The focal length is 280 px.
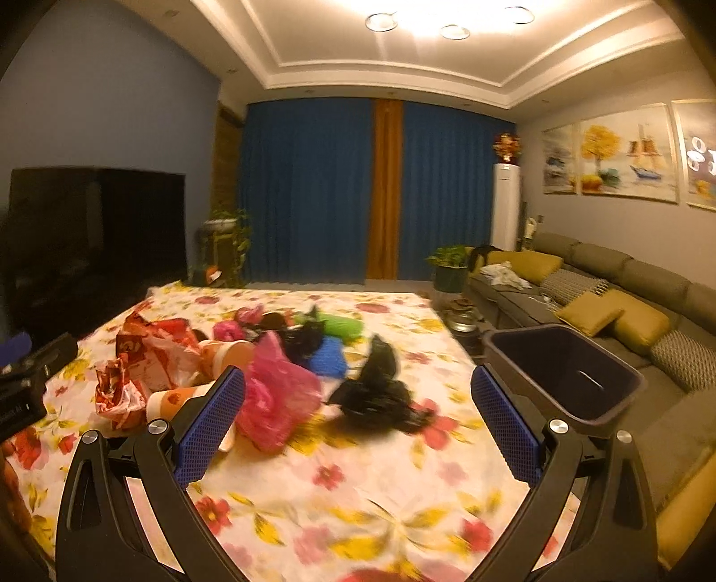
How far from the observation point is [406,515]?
0.558ft

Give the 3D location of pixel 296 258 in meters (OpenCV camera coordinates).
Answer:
(-0.751, -0.427, 3.404)

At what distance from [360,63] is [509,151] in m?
2.08

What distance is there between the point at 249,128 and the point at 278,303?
335.7 cm

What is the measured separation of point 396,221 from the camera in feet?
10.83

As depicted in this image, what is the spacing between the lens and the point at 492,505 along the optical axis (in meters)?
0.17

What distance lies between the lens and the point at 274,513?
0.542 ft

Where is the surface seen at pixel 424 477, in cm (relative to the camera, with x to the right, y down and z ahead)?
(6.2, 17.1, 20.9)

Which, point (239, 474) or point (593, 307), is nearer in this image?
point (239, 474)

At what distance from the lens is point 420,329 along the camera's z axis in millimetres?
537

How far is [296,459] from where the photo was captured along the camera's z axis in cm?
22.8

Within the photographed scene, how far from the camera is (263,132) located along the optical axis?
9.722 feet

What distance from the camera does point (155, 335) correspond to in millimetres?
295

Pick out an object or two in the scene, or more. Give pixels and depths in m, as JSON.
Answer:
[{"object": "black bag", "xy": [376, 399], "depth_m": 0.280}, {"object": "pink bag", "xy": [278, 399], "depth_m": 0.246}, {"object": "dark bin", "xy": [564, 372], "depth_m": 0.382}]

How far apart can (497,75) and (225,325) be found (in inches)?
135.83

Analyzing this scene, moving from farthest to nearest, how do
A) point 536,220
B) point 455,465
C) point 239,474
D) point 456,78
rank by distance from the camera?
point 536,220
point 456,78
point 455,465
point 239,474

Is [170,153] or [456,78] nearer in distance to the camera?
[170,153]

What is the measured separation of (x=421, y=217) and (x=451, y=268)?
2032 mm
